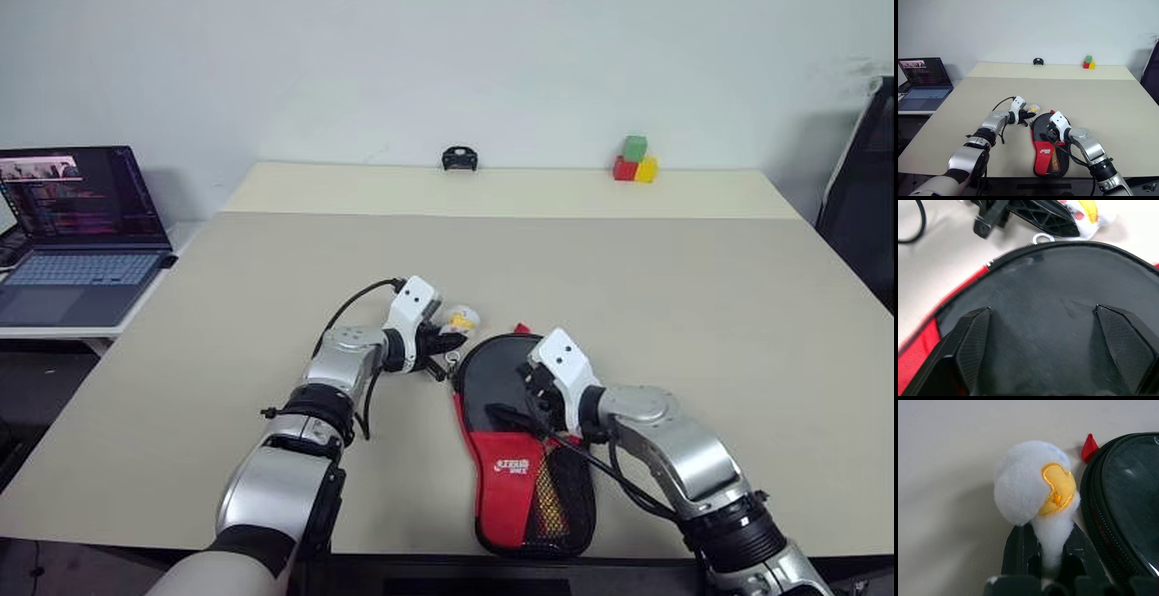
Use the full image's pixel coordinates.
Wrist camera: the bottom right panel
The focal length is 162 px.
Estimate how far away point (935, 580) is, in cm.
8.4
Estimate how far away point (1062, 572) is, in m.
0.07
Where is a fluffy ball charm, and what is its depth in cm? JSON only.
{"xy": [1034, 481], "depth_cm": 6.2}
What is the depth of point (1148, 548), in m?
0.10
